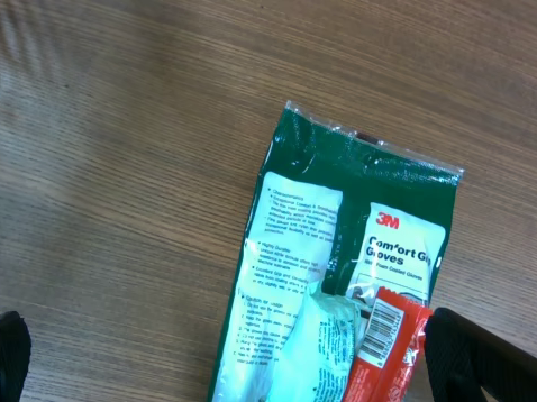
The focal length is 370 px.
Suppose the image is rotated 180 degrees. Which of the red tube-like pack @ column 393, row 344 or the green packet @ column 351, row 220 would end up nearer the top edge? Return JSON. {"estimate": "the red tube-like pack"}
Compared with the left side of the image, does the right side show more or less of the red tube-like pack? Return JSON. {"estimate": "more"}
If I flick the red tube-like pack sideways toward whichever left-or-right border of the image is closest, does it go right or left? Return JSON. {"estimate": "right"}
